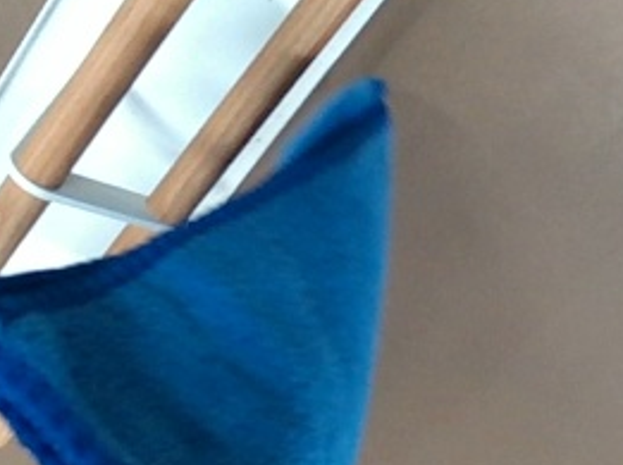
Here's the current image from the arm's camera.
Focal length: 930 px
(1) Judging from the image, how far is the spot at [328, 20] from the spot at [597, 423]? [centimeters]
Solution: Roughly 29.0 cm in a straight line.
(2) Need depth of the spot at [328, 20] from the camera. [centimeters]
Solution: 29.1 cm, roughly.
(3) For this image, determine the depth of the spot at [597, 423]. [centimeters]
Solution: Looks like 47.9 cm.
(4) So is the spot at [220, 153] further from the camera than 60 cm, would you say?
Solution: Nope.
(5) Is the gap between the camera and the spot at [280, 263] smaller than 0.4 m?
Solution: Yep.
